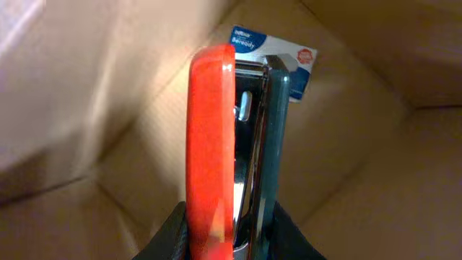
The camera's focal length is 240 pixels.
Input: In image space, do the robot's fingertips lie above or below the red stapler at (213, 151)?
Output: The robot's fingertips appear below the red stapler at (213, 151) in the 2D image.
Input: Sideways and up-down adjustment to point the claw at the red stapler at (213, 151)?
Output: 4mm left and 41mm up, roughly.
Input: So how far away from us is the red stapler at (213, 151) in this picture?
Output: It's about 60mm away.
